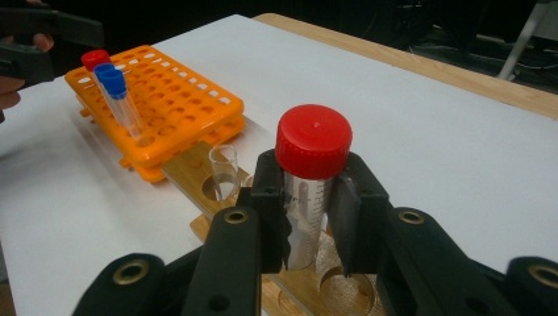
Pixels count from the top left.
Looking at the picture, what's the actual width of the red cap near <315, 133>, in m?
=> 0.02 metres
